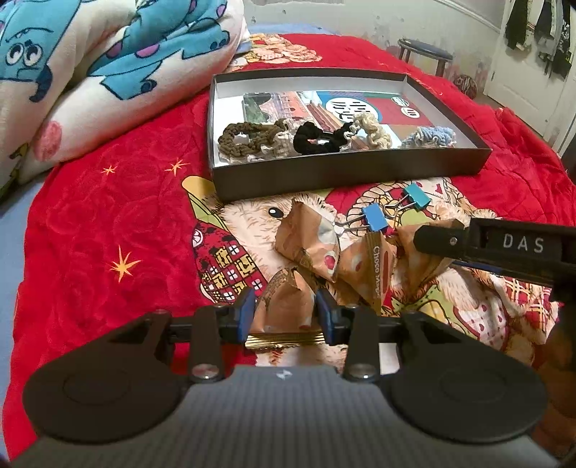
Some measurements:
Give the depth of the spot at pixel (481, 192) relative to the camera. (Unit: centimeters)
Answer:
24.9 centimeters.
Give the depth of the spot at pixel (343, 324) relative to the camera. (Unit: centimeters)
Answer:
9.5 centimeters.
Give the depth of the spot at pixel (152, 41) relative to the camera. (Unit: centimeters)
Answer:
27.0 centimeters.
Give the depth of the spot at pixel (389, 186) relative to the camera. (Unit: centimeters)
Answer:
24.4 centimeters.
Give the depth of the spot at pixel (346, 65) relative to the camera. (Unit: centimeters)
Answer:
45.6 centimeters.
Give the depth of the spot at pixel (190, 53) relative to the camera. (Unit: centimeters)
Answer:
29.5 centimeters.
